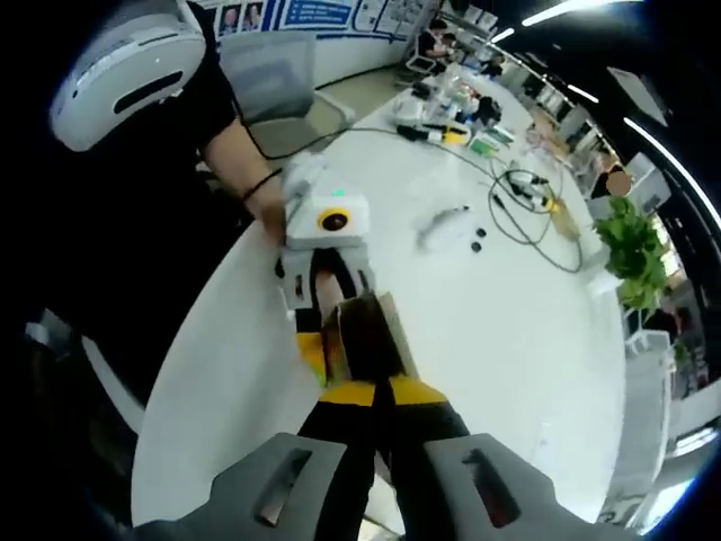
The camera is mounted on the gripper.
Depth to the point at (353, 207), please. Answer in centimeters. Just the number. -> 19.3
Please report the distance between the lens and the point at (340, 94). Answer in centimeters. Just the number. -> 236.4
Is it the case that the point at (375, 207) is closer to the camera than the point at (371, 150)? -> Yep
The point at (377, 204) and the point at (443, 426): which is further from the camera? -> point at (377, 204)
